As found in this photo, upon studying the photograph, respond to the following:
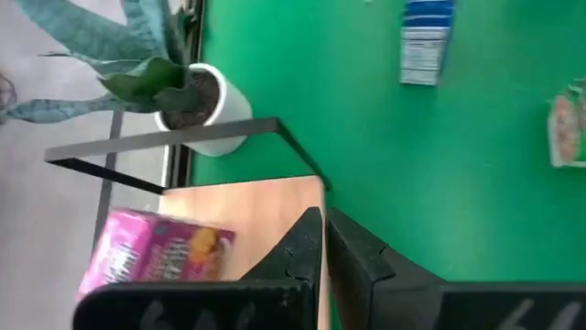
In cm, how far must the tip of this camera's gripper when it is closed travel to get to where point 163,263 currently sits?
16.6

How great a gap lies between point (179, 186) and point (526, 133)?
405 millimetres

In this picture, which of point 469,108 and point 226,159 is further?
point 226,159

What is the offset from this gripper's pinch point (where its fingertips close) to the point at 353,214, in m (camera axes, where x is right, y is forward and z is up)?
(0.054, 0.218, -0.033)

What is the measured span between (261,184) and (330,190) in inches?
3.17

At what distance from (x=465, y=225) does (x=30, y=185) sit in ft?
7.287

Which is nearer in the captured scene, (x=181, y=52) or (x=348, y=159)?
(x=181, y=52)

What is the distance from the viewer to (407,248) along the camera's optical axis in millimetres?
302

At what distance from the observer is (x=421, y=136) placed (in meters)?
0.328

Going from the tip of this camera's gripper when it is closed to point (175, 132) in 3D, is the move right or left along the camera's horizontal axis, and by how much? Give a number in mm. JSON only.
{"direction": "left", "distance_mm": 92}

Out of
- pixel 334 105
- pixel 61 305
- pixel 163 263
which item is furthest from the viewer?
pixel 61 305

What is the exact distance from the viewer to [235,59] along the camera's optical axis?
1.437 feet

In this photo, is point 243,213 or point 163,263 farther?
point 243,213

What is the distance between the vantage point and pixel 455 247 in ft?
0.950

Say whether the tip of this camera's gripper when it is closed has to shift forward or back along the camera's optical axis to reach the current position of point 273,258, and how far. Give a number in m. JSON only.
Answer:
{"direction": "back", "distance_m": 0.042}

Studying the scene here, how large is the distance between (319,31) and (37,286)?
190.7 cm

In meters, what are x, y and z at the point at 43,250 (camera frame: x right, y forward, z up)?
(-1.330, 1.547, -0.437)

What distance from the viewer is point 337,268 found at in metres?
0.084

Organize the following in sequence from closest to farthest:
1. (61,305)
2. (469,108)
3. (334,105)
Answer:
(469,108)
(334,105)
(61,305)

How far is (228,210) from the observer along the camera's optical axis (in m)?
0.325

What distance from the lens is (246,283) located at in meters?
0.036

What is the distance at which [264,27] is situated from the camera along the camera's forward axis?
438mm

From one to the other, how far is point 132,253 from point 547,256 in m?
0.347

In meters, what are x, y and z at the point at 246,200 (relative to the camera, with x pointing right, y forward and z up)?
(-0.053, 0.322, -0.035)

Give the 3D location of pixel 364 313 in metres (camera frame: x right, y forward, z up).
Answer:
(0.015, 0.062, -0.031)

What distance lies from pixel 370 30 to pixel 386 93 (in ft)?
0.310

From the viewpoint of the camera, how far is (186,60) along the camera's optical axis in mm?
291
